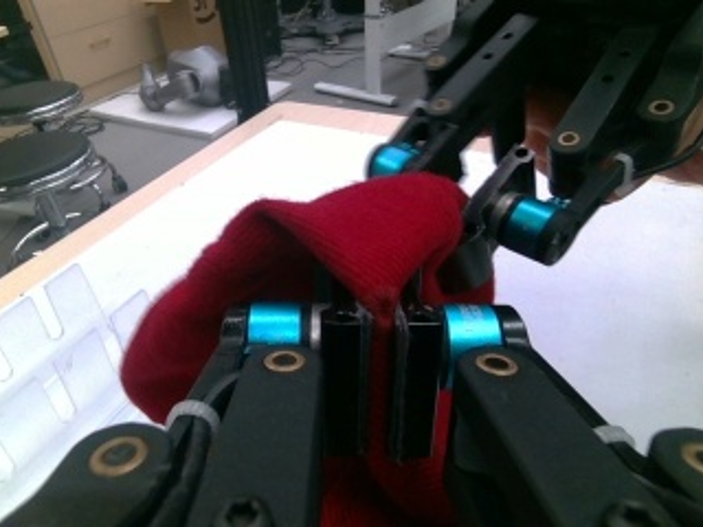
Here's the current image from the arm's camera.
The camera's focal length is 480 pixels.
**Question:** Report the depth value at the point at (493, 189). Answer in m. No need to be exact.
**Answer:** 0.13

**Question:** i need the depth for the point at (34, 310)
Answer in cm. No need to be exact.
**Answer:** 29

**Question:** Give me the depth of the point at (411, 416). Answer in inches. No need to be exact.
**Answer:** 3

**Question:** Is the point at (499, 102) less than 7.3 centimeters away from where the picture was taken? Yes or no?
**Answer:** no

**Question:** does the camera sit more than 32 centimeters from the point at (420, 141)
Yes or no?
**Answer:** no

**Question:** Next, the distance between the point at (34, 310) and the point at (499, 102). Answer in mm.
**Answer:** 295

